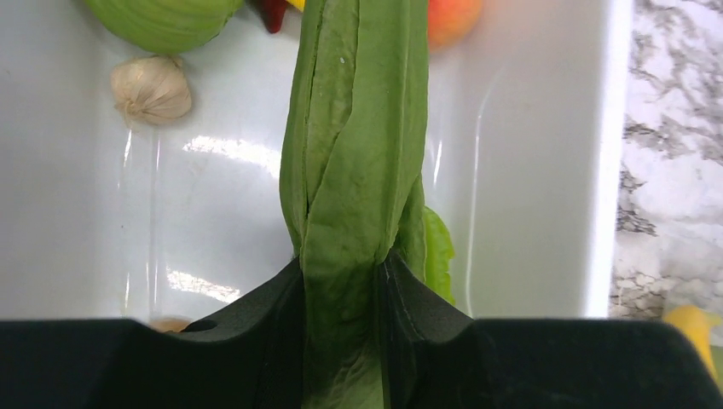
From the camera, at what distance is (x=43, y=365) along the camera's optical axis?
3.1 cm

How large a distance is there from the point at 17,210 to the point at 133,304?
10.9 centimetres

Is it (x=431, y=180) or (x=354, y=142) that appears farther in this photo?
(x=431, y=180)

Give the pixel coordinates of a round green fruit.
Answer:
[162,13]

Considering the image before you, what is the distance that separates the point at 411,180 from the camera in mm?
127

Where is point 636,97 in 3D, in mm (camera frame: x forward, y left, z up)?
(366, -272, 112)

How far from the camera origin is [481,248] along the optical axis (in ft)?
0.906

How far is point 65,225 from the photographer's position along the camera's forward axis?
8.60 inches

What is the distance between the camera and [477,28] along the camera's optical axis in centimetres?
28.3

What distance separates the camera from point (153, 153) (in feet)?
0.867

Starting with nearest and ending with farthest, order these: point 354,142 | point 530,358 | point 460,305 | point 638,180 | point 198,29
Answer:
point 530,358 → point 354,142 → point 198,29 → point 460,305 → point 638,180

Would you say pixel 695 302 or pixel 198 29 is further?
pixel 695 302

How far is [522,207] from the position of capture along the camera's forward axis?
237 millimetres

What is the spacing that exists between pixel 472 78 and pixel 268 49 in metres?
0.160

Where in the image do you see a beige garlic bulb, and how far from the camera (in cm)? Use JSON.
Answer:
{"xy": [152, 89], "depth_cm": 22.9}

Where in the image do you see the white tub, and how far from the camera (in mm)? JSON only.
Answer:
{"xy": [529, 170], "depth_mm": 232}

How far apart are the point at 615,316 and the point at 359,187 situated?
387 mm

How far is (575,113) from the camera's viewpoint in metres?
0.199

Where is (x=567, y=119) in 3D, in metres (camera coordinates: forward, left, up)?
(0.205, -0.113, 0.050)

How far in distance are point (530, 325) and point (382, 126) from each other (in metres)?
0.087
